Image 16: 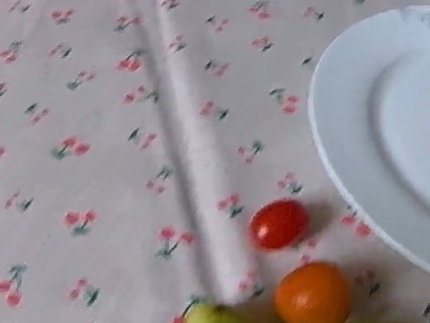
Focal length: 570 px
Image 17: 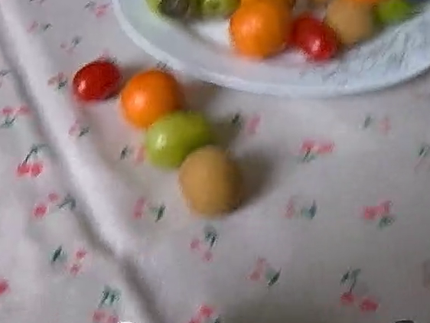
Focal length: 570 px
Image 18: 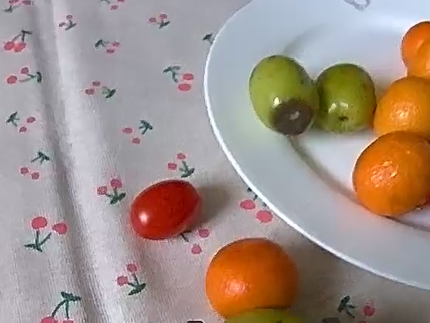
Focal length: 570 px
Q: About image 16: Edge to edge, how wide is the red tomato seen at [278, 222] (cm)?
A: 2.6 cm
